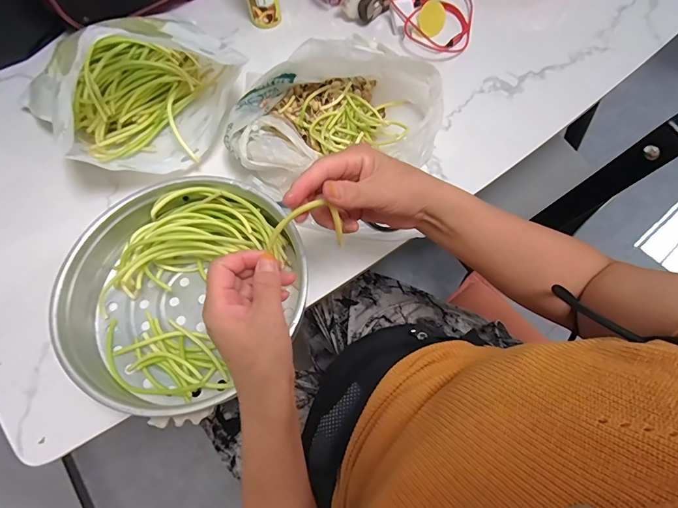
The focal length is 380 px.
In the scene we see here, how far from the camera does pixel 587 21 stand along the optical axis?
68.2 centimetres

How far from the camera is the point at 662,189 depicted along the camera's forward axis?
4.614 feet

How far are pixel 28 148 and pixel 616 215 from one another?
1902 mm

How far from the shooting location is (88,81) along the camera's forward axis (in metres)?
0.504

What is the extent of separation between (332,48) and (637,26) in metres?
0.544

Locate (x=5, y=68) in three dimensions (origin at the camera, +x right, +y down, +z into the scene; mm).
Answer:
(-535, -299, 637)

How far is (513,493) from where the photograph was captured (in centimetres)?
20.6

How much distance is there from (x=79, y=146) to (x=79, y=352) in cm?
26.6

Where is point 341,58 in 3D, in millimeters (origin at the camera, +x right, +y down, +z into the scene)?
(4, -252, 492)

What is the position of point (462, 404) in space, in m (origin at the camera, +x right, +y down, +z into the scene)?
(0.091, 0.111, 0.277)

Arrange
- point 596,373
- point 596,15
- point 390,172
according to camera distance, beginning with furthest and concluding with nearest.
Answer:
point 596,15 → point 390,172 → point 596,373

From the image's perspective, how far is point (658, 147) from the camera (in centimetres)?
36.5

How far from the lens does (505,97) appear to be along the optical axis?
58.2 cm

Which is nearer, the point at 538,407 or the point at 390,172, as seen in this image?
the point at 538,407

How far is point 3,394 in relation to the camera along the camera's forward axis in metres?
0.431

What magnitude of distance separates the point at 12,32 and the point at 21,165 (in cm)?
22.4

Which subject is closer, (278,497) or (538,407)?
(538,407)

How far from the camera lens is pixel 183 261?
1.573 feet

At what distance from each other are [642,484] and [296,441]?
8.89 inches

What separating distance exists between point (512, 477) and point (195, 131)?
0.533 meters

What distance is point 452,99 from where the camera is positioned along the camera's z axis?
879 millimetres

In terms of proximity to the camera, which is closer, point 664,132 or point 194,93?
point 664,132

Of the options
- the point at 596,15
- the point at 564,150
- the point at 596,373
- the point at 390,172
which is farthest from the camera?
the point at 564,150
